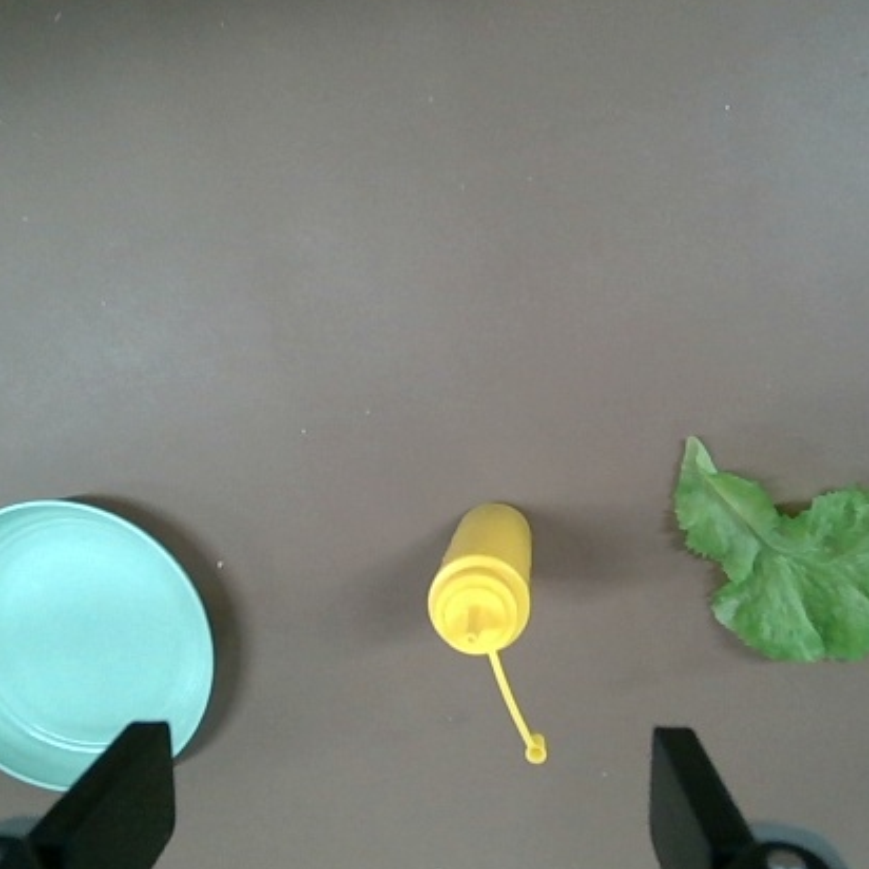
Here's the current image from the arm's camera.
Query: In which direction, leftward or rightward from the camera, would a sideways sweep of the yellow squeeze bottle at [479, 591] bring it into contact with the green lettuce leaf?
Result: Rightward.
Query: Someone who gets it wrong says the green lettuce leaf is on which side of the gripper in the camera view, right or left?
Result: Left.
